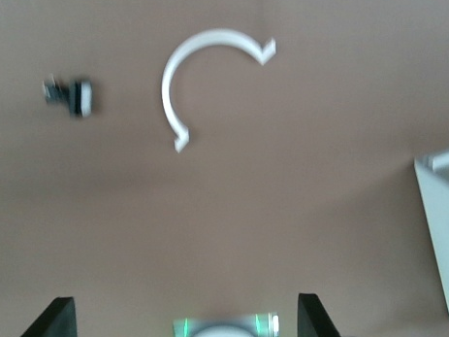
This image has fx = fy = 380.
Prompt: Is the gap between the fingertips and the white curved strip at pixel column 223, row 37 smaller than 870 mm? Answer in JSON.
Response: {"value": true}

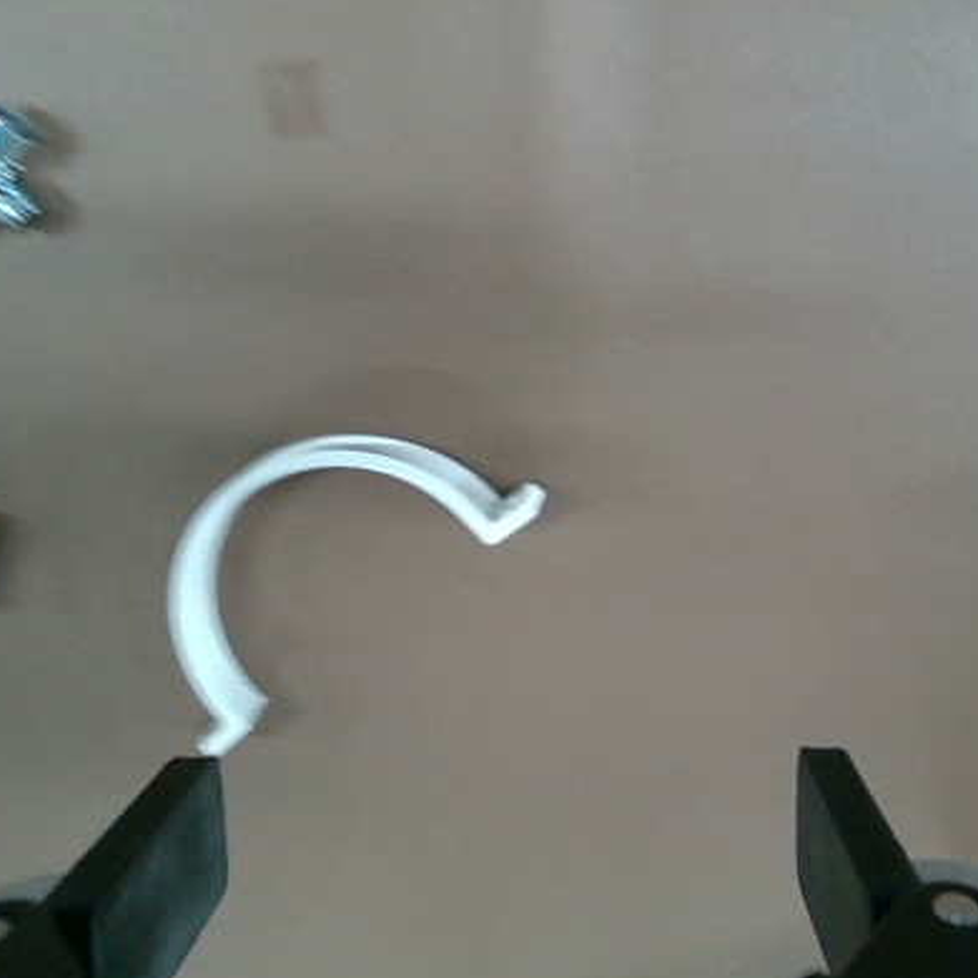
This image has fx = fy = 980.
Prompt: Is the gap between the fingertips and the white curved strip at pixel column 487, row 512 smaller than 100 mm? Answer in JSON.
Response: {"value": false}

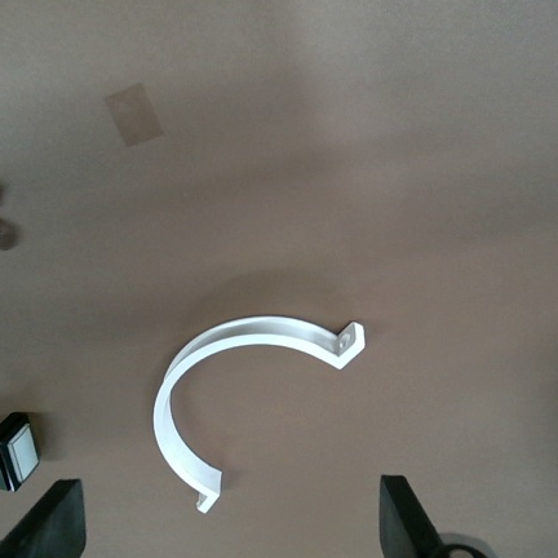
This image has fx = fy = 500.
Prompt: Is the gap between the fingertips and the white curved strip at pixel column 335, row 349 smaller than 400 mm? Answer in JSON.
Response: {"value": true}

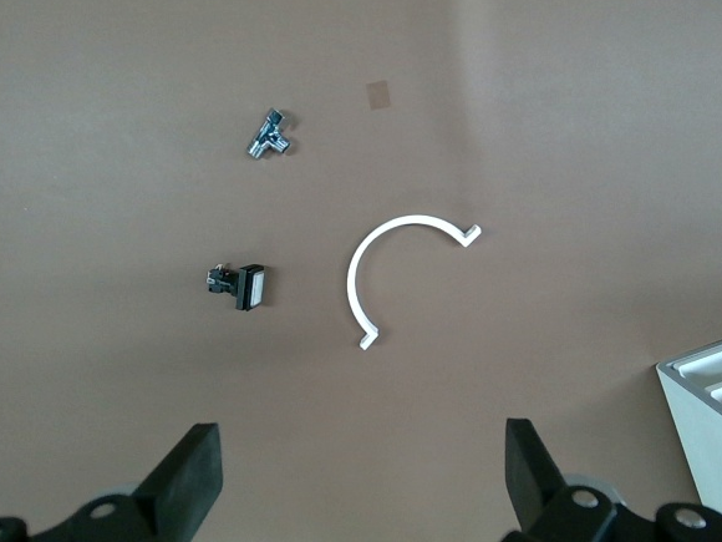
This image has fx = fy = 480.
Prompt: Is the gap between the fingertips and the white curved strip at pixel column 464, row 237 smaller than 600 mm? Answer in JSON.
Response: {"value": true}

